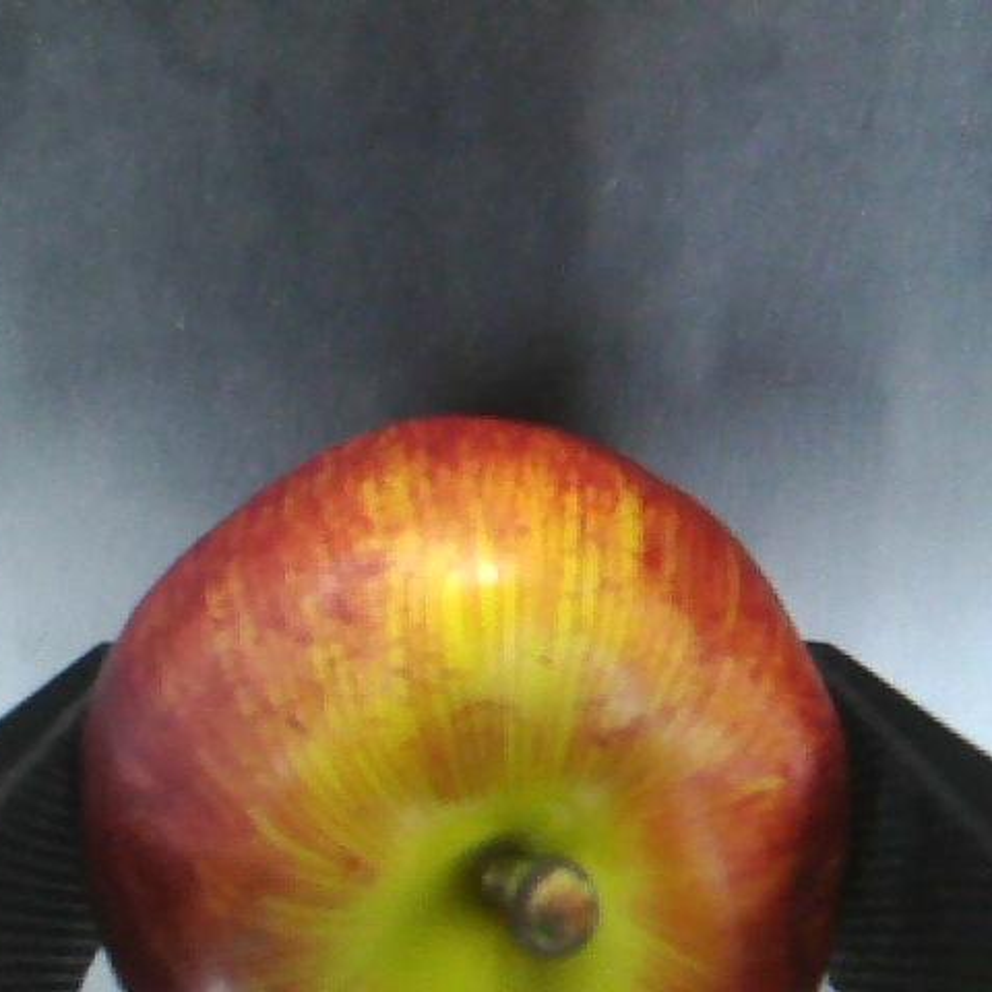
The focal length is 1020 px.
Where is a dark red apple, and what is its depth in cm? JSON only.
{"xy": [472, 718], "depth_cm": 8.4}
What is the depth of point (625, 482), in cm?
9.6
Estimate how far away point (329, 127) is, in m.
0.157
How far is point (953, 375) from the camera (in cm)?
15.6
